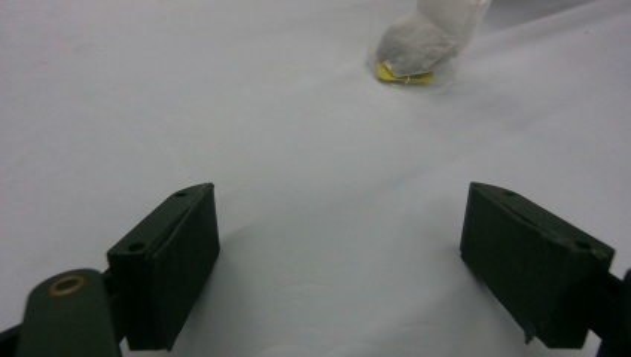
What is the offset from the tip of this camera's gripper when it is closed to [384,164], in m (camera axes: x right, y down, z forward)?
(0.018, -0.013, 0.018)

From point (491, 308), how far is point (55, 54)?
0.817 feet

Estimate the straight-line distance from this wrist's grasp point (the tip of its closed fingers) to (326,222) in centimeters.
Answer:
1.0

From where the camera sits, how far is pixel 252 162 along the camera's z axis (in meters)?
0.131

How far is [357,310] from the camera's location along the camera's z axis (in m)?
0.094

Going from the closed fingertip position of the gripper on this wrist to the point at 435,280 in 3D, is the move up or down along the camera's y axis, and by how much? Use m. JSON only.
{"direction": "down", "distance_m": 0.024}

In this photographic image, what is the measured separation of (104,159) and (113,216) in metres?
0.031

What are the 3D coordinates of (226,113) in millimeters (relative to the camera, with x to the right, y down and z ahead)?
(-42, -31, 151)

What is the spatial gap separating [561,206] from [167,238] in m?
0.133

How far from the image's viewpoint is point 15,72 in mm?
173

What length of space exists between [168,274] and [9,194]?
0.100 m

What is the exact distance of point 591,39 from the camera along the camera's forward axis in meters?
0.206

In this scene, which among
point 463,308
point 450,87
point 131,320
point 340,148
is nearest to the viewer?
point 131,320

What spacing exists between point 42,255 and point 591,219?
0.188 m

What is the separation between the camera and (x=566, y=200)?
121 mm

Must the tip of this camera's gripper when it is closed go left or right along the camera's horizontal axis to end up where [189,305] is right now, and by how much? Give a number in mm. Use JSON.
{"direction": "left", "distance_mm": 41}

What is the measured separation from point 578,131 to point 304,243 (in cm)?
13.7

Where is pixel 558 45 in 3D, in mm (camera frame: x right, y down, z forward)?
(152, -84, 200)

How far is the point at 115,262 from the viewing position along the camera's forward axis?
6.0 centimetres

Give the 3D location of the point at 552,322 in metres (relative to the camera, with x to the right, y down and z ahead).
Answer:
(0.047, 0.029, 0.064)

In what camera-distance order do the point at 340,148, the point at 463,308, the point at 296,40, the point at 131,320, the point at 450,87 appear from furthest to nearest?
the point at 296,40 → the point at 450,87 → the point at 340,148 → the point at 463,308 → the point at 131,320

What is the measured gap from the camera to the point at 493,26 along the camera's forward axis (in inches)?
8.54

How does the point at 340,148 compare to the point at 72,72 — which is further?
the point at 72,72

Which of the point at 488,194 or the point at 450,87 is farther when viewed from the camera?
the point at 450,87

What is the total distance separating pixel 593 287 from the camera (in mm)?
61

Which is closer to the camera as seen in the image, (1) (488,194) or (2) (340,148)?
(1) (488,194)

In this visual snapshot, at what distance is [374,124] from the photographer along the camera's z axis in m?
0.148
